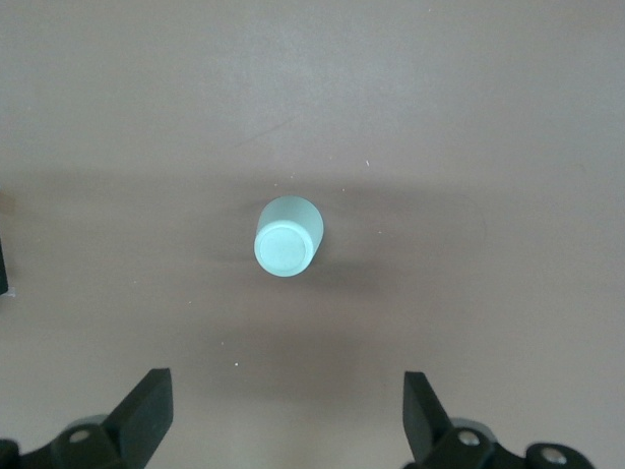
Q1. Need the camera-distance difference: the spot at pixel [301, 295] minus the mint cup at pixel [288, 237].
A1. around 10.6 cm

Q2. Estimate depth: the spot at pixel [579, 342].
A2. around 48.1 cm

Q3. Estimate depth: the spot at pixel [18, 223].
A3. around 46.3 cm

